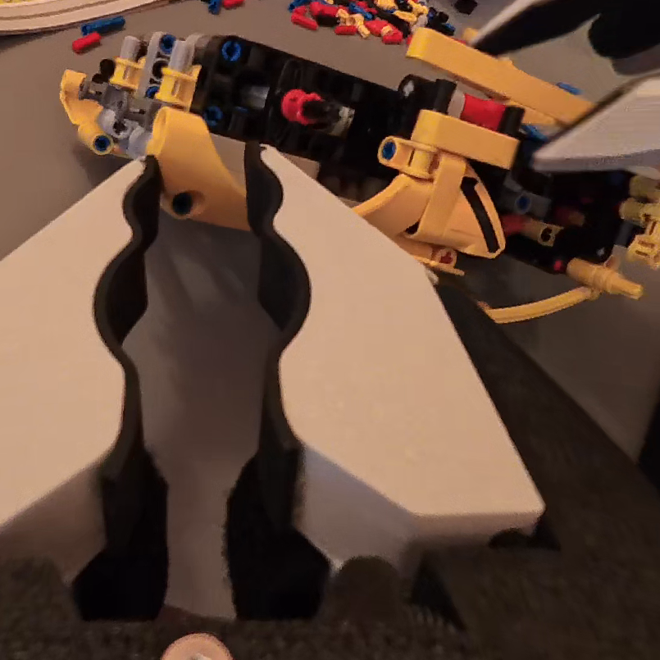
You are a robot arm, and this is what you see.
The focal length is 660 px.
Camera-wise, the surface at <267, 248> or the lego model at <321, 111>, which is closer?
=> The surface at <267, 248>
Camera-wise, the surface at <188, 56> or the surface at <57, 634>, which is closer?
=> The surface at <57, 634>
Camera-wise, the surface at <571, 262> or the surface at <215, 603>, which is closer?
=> The surface at <215, 603>
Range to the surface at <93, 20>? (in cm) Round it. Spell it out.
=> Twenty-seven centimetres
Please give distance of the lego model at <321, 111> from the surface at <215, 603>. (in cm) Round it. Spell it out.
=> Thirteen centimetres
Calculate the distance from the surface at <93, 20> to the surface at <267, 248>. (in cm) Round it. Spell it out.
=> Twenty-two centimetres
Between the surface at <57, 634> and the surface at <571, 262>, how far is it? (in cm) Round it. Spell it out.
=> Twenty centimetres
